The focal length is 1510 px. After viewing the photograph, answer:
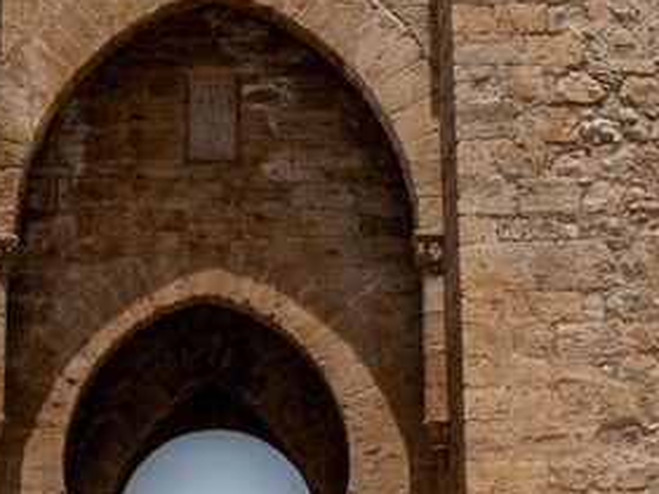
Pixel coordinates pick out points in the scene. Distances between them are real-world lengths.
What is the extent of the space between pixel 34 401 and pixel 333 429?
216 centimetres

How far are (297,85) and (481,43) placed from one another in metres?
1.48

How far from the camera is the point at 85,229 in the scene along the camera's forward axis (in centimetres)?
876

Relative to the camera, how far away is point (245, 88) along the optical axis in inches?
357

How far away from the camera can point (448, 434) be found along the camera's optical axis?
26.2 feet

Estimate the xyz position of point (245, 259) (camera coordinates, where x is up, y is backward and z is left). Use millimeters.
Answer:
(-76, -8754, 486)

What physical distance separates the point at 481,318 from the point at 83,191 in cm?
262

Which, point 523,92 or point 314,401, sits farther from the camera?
point 314,401

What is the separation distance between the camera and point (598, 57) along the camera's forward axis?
8.02 m

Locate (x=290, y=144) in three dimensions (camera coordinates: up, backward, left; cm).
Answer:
(61, -901, 23)

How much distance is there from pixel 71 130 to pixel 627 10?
326 centimetres

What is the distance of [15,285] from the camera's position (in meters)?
8.58

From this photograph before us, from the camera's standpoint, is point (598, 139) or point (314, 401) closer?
point (598, 139)

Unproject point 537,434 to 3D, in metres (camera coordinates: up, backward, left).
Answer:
(-0.92, -7.48, -1.02)

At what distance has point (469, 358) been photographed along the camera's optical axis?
7556mm

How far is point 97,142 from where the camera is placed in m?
8.95

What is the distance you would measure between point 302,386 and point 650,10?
328cm

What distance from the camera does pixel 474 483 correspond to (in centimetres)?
740

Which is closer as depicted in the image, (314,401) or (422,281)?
(422,281)

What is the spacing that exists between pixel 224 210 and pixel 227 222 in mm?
78

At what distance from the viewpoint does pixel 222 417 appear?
11546 millimetres
